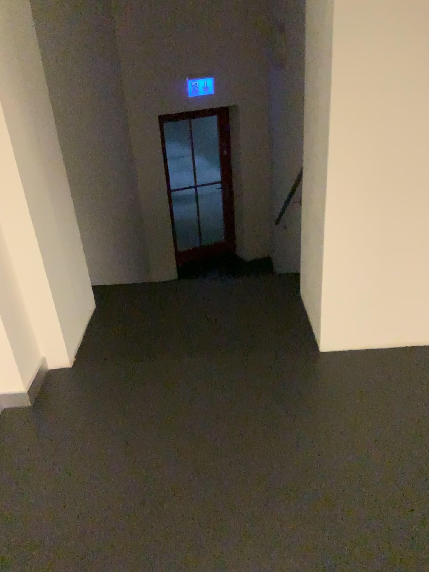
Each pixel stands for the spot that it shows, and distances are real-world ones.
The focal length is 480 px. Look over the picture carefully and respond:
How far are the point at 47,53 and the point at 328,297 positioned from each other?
6.06 feet

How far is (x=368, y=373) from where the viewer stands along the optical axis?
215cm

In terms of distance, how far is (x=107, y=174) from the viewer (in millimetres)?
4156

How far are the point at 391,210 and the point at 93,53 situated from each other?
3.07 m

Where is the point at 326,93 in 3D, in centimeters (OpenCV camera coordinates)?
(42, -69, 176)

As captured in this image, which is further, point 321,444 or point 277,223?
point 277,223

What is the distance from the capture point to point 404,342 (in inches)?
89.4

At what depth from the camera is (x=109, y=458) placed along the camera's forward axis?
182 centimetres

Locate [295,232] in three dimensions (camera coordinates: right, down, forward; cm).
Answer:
(73, -43, 429)

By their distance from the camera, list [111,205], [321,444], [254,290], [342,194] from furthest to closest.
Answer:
[111,205]
[254,290]
[342,194]
[321,444]

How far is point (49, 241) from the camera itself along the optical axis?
216 cm

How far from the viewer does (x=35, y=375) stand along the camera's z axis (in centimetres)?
218

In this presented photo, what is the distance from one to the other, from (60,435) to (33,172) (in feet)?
3.61

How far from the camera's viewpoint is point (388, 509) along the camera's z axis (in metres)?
1.55

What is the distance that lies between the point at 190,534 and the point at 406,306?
53.3 inches

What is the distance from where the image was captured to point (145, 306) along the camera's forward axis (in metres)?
2.87

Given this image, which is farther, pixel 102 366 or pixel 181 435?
pixel 102 366

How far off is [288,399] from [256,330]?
0.55m

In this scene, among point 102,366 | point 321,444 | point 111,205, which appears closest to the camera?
point 321,444

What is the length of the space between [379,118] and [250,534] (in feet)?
5.01

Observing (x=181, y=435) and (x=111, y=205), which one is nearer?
(x=181, y=435)

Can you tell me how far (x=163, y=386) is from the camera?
7.13 ft

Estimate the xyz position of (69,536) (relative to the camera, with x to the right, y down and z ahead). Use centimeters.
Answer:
(-47, 83, 154)
